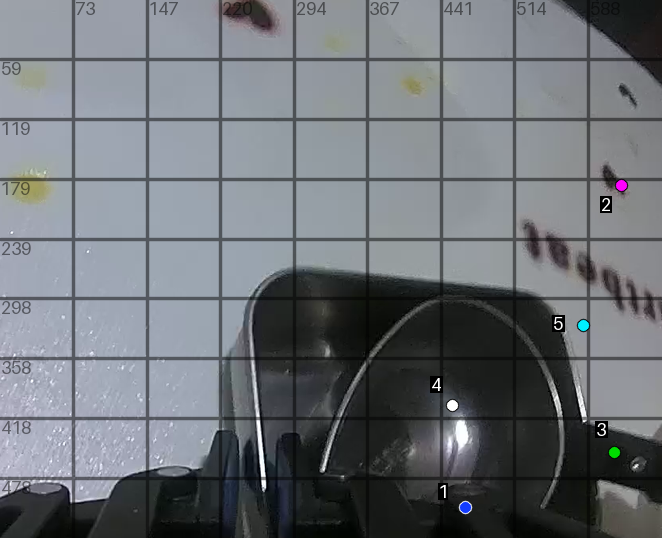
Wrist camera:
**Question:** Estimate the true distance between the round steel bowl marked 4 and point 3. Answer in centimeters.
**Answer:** About 6.3 cm

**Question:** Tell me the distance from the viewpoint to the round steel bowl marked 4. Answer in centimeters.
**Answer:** About 21.1 cm

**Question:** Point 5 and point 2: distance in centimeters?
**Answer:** About 16.7 cm

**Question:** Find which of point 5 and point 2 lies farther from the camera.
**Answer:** Point 2

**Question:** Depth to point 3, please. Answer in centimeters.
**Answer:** About 17.6 cm

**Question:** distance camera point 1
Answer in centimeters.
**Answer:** About 9.0 cm

